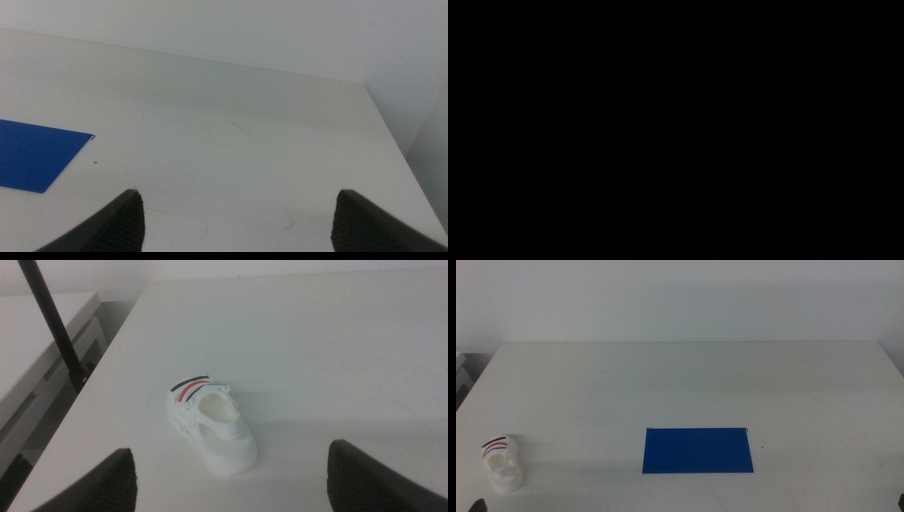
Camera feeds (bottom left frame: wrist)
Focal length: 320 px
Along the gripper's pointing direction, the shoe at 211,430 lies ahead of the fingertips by 12.9 centimetres.
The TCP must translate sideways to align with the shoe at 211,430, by 1.5 centimetres left.
